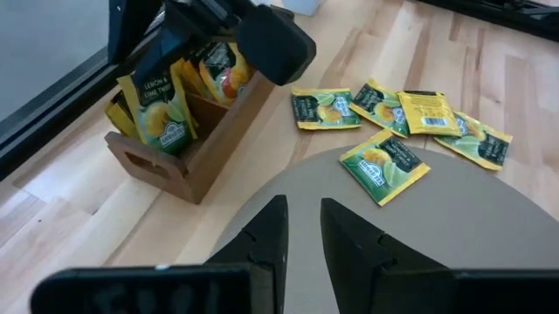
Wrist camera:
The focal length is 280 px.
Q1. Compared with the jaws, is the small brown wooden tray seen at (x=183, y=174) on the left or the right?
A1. I'm going with left.

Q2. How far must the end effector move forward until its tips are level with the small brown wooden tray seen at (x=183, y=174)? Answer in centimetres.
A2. The small brown wooden tray seen at (x=183, y=174): 10.9 cm.

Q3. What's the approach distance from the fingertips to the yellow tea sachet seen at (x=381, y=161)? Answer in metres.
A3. 0.183 m more.

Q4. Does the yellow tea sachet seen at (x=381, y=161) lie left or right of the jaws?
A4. Easy: right.

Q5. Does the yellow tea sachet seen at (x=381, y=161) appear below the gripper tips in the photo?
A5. No.

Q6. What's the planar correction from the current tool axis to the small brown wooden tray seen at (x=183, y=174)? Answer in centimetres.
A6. The alignment correction needed for the small brown wooden tray seen at (x=183, y=174) in the gripper's frame is 8.8 cm to the left and 3.2 cm down.

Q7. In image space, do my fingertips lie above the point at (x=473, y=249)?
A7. Yes.

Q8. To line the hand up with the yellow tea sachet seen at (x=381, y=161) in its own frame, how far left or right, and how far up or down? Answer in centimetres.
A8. To center the yellow tea sachet seen at (x=381, y=161) on the tool axis, the gripper moves 9.4 cm to the right and 4.9 cm down.

